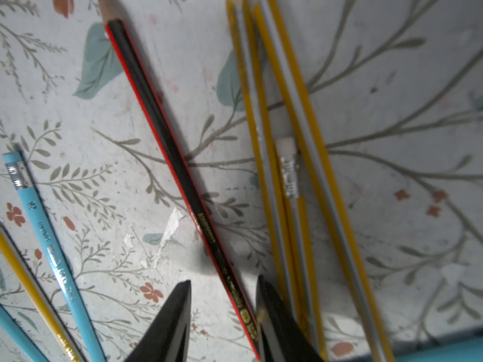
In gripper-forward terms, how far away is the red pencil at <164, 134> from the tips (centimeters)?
1.5 centimeters
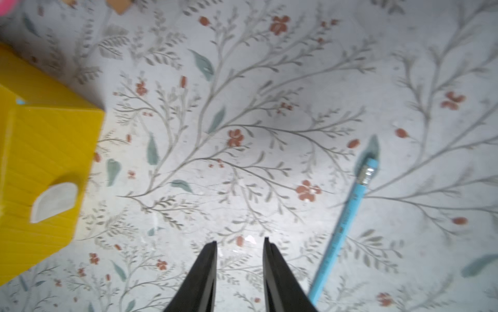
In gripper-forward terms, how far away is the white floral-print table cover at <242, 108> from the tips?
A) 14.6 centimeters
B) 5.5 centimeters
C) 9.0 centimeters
C) 9.0 centimeters
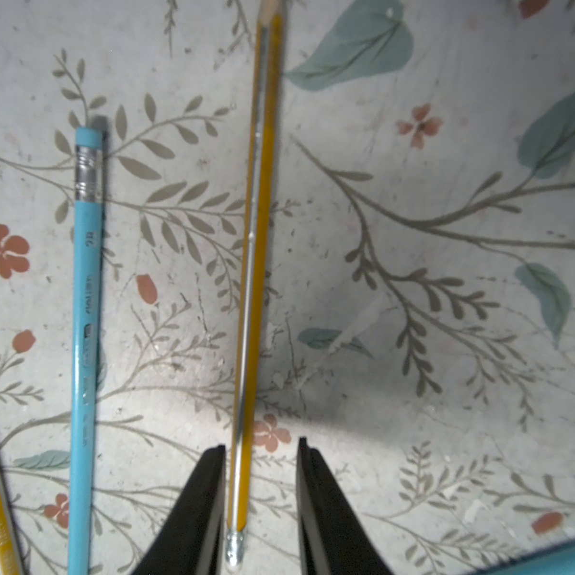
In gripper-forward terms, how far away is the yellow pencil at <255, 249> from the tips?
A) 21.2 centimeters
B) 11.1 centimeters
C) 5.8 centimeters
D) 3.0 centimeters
D) 3.0 centimeters
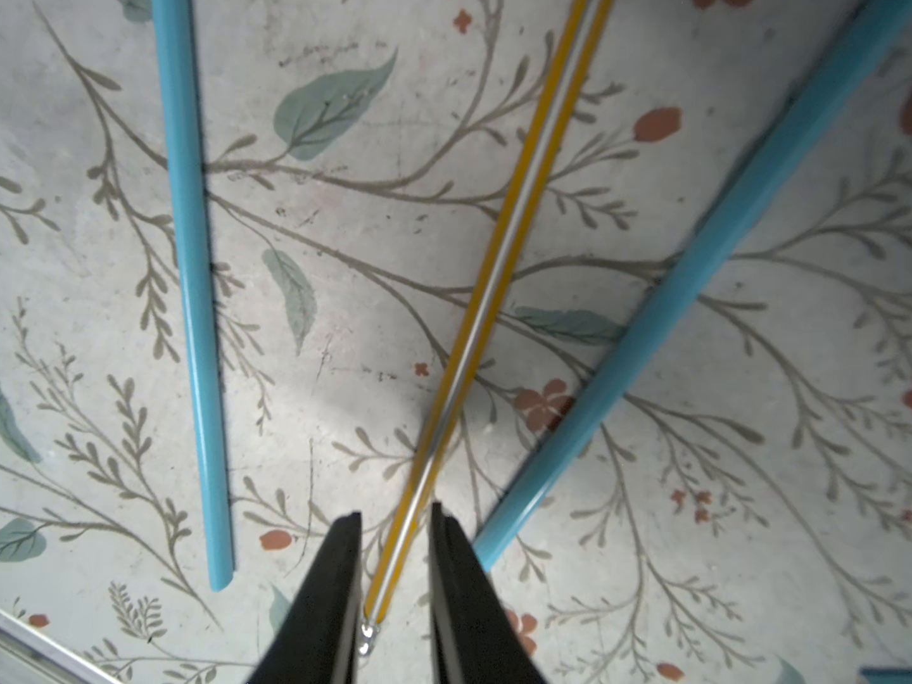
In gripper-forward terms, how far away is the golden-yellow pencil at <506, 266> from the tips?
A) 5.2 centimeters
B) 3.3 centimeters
B) 3.3 centimeters
